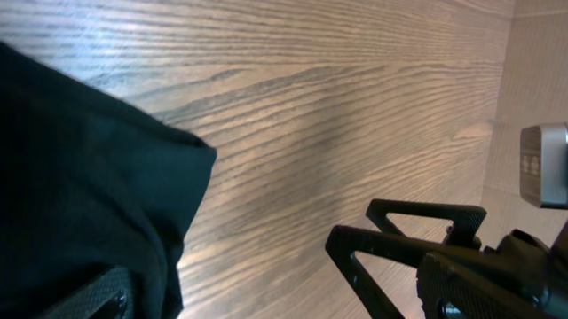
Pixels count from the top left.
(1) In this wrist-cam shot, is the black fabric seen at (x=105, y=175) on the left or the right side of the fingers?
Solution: Left.
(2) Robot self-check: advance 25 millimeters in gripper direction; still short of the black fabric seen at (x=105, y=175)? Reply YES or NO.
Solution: YES.
